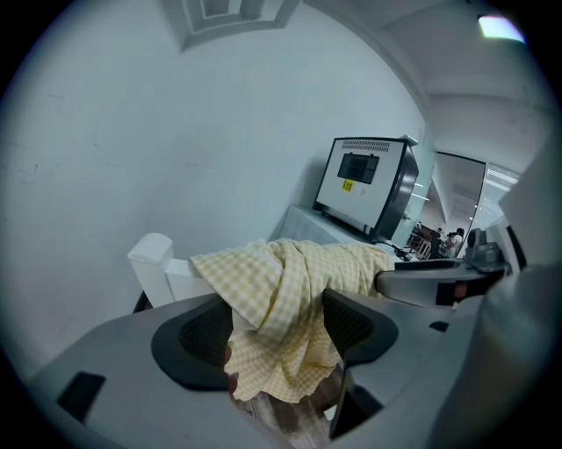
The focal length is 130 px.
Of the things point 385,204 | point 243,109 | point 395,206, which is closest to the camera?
point 385,204

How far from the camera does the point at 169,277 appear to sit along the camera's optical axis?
0.080 meters

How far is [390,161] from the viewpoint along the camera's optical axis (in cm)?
43.0

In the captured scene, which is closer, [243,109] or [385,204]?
[385,204]

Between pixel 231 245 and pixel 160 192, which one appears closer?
pixel 160 192

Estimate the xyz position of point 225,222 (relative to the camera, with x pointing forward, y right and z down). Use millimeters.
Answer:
(827, -357, -25)

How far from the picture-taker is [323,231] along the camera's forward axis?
0.579 meters

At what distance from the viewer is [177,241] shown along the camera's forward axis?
0.767 meters

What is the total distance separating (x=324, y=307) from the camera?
8.2 centimetres

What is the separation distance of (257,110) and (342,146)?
0.522m

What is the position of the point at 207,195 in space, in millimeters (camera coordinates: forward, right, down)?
(724, -432, -180)

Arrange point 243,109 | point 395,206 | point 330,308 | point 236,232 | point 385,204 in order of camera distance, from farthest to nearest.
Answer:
point 236,232
point 243,109
point 395,206
point 385,204
point 330,308

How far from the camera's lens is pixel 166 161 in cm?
56.1

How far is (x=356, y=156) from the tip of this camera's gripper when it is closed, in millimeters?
716

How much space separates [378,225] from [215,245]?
0.958 meters

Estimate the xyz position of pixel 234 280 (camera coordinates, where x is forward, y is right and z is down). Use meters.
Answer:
(0.073, -0.027, 0.032)

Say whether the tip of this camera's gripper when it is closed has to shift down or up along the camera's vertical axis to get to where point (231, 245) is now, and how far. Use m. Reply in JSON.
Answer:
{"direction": "down", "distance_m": 0.083}

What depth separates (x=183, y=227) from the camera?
0.747 m

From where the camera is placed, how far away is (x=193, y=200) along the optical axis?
2.313 feet

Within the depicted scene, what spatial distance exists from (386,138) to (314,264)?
69.6cm

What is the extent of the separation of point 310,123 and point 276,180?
1.458ft

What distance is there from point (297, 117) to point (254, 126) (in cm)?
27.7

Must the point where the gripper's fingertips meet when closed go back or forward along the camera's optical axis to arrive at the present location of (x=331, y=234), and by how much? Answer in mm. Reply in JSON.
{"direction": "forward", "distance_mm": 428}

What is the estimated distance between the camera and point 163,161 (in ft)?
1.821

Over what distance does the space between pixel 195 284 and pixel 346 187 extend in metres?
0.719

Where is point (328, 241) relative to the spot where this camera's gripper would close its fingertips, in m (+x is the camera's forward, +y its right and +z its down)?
(0.430, 0.199, 0.013)

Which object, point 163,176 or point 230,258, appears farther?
point 163,176
